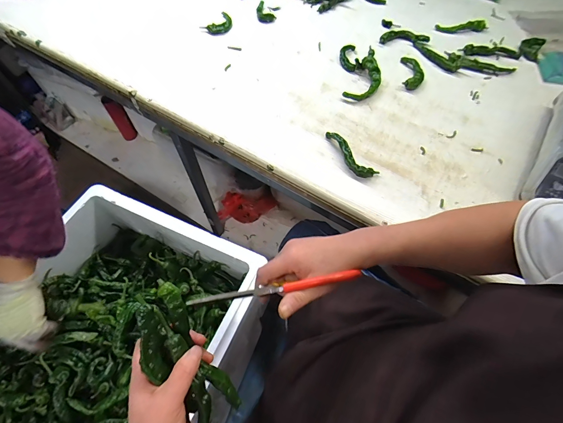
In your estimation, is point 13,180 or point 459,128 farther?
point 459,128

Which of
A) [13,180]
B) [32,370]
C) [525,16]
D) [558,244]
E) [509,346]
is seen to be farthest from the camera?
[525,16]

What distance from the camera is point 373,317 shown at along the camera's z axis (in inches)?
19.64

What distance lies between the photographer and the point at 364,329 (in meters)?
0.491

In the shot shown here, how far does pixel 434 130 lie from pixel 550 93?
13.74 inches

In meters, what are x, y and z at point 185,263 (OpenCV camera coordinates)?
(-0.227, 0.123, 0.714)

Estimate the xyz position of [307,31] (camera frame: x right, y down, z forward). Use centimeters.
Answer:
(7.0, -49.2, 82.8)

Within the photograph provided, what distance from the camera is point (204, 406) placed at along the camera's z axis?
31.5cm

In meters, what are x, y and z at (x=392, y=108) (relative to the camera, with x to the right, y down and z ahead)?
(0.257, -0.238, 0.702)

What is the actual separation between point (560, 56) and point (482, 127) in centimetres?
39.7

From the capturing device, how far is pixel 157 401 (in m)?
0.285

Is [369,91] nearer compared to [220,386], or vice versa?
[220,386]

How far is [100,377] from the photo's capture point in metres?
0.578

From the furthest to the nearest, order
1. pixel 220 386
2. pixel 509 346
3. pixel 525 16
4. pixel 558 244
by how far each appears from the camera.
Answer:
pixel 525 16 > pixel 220 386 > pixel 558 244 > pixel 509 346

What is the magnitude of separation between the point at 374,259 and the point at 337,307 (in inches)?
7.84

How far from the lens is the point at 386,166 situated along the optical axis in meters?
0.616

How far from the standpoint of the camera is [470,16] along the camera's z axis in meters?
0.903

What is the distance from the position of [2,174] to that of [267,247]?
869 millimetres

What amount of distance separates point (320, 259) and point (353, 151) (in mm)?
348

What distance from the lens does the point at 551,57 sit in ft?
2.695

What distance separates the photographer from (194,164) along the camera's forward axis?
0.842 meters

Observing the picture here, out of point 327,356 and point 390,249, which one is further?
point 327,356

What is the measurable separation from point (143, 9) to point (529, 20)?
1.222 metres
